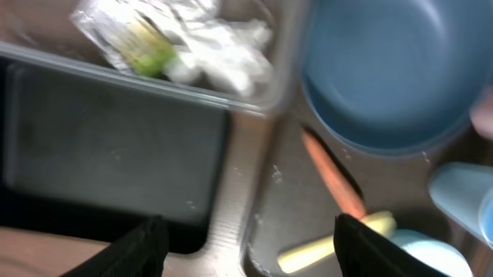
<question>Right or left: which way to slide the gripper toward the light blue plastic cup seen at 461,181?
A: left B: right</question>
<answer>B</answer>
<question>In gripper-forward terms, how far away is the light blue plastic cup seen at 461,181 from the tips?
A: 98mm B: 62mm C: 155mm D: 40mm</question>
<answer>C</answer>
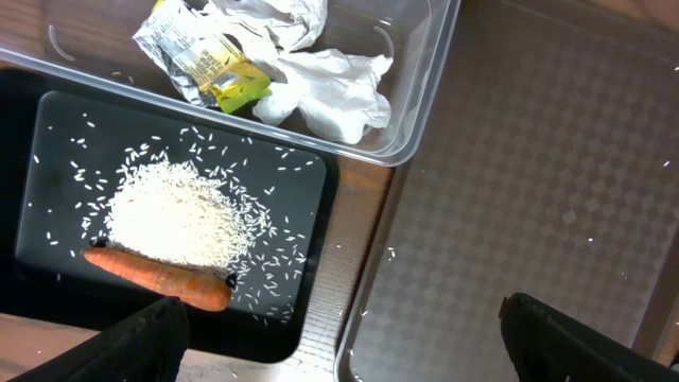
<question>Right or left: which way to slide the gripper toward the black tray seen at 67,293?
A: left B: right</question>
<answer>A</answer>
<question>In gripper-forward terms, how far away is the black tray seen at 67,293 from the tips?
A: 103mm B: 162mm</question>
<answer>B</answer>
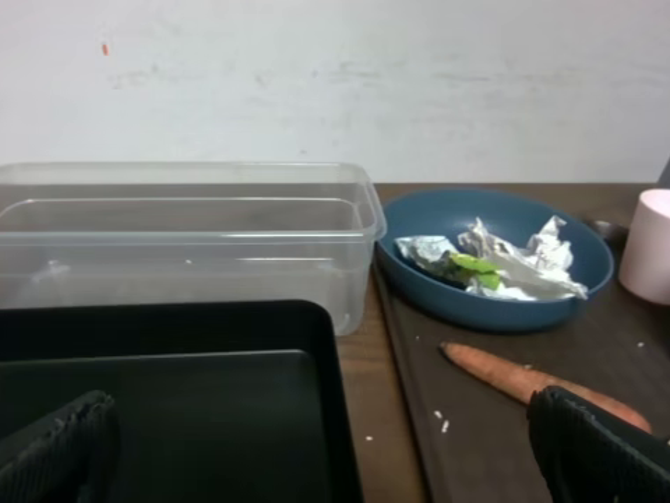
<question>Right or left: which way to slide the gripper toward the black tray seen at 217,372?
A: right B: left</question>
<answer>B</answer>
<question>In gripper-forward terms, how far away is the black tray seen at 217,372 from the tips?
A: 179mm B: 382mm</question>
<answer>A</answer>
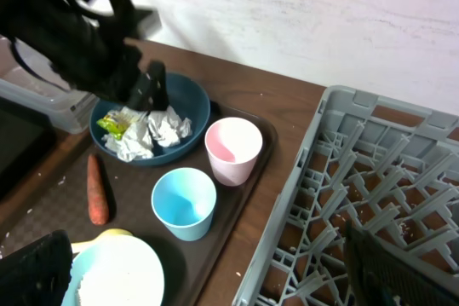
<question>Right or left: which way to slide the gripper toward the cup seen at 233,139?
A: right B: left</question>
<answer>A</answer>
<question>In gripper-forward terms, how far away is the cup seen at 233,139 from the tips?
A: 298mm B: 538mm</question>
<answer>A</answer>
